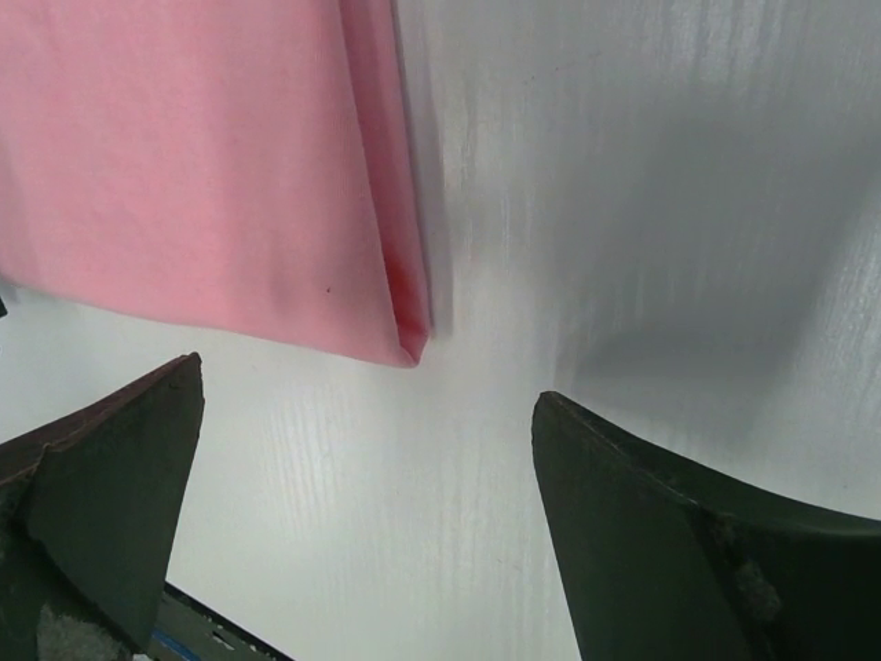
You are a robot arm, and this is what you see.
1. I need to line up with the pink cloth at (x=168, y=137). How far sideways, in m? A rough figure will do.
left by 0.06
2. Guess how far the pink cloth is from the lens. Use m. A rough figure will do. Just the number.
0.18
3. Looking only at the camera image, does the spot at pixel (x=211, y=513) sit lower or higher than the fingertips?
lower
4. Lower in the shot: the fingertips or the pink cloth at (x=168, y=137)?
the fingertips
